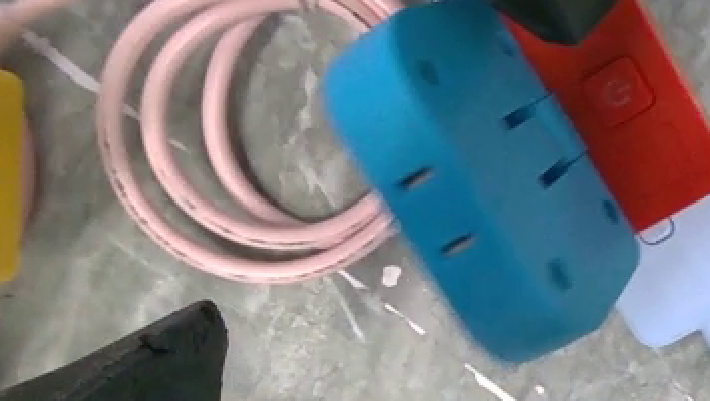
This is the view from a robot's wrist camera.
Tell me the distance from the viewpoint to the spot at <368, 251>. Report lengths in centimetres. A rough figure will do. 28
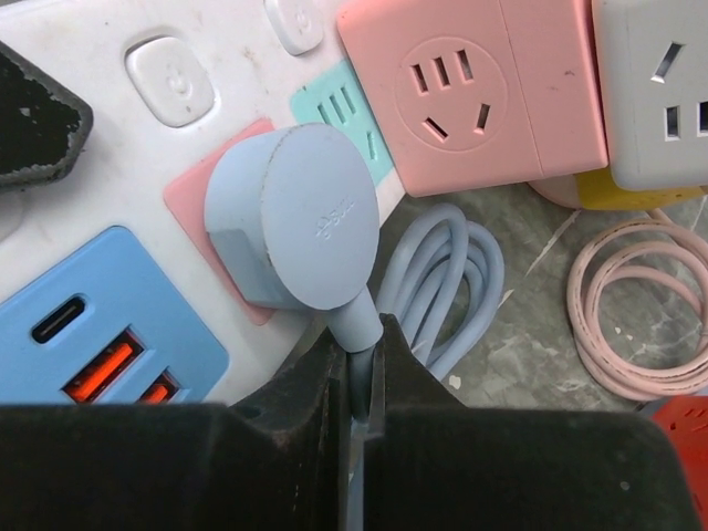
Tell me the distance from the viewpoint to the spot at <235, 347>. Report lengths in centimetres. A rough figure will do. 10
